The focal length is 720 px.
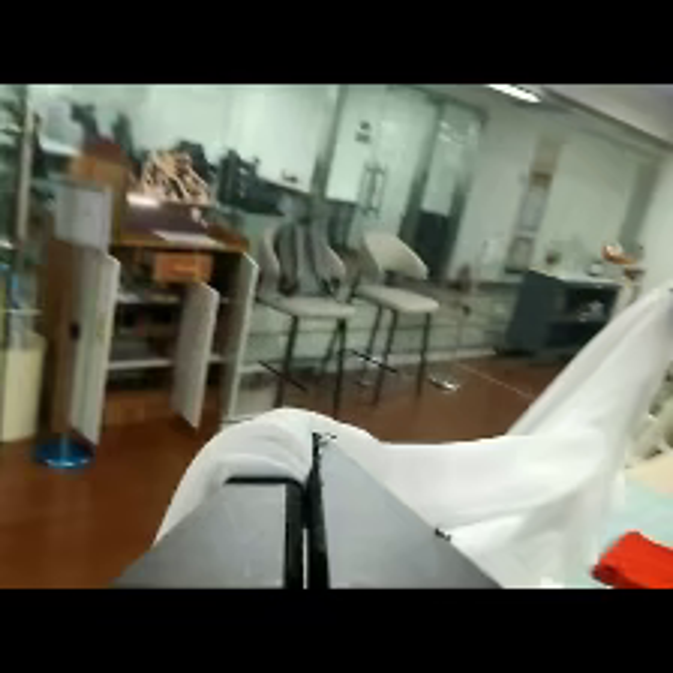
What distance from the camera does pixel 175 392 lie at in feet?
10.42

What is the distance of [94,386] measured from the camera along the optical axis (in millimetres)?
2740

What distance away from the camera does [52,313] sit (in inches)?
105.59

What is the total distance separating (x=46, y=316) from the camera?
8.824 feet

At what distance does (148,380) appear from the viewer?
312.9 cm
